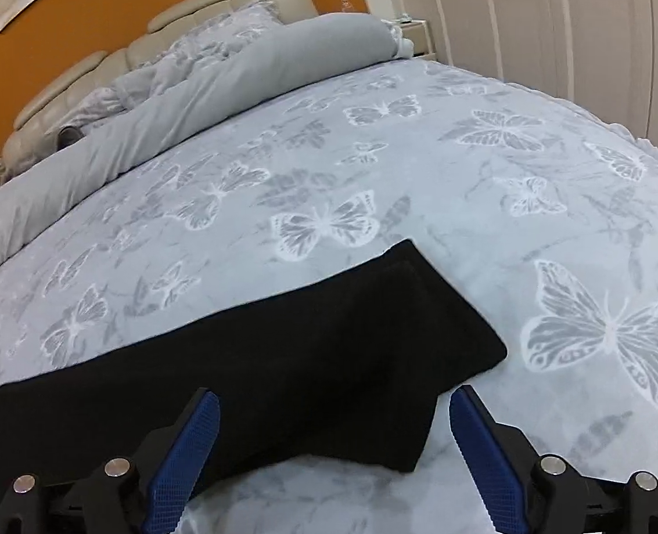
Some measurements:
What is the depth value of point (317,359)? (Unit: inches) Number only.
8.8
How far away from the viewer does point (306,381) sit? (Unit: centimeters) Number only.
21.5
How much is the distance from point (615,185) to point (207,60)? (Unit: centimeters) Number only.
130.5
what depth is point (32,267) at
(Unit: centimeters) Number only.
64.5
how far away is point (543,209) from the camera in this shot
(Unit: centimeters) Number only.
28.3
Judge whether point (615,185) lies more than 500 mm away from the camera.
no
